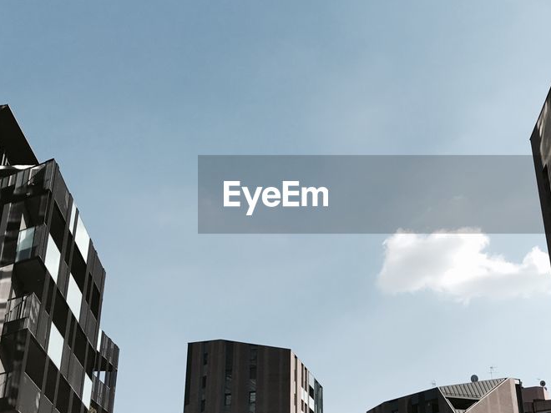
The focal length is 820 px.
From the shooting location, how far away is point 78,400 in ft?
122

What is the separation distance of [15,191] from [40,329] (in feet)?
18.1

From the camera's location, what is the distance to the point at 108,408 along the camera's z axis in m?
49.0

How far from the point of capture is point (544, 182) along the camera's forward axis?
3237 centimetres

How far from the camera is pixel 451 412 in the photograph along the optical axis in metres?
73.6

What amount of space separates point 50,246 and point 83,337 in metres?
7.91

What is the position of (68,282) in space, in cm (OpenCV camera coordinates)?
(-862, 318, 3561)

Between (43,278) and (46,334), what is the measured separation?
7.09 feet

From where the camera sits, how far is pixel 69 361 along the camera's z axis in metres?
35.5

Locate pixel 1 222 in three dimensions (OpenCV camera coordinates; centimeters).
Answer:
(-1024, 58, 3216)

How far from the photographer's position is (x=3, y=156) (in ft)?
121

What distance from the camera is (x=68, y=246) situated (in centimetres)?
3619

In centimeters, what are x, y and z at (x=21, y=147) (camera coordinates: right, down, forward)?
(-1112, -263, 3756)

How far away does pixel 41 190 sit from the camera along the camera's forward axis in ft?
109

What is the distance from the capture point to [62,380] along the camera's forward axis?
115 ft

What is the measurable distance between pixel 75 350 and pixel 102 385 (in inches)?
395
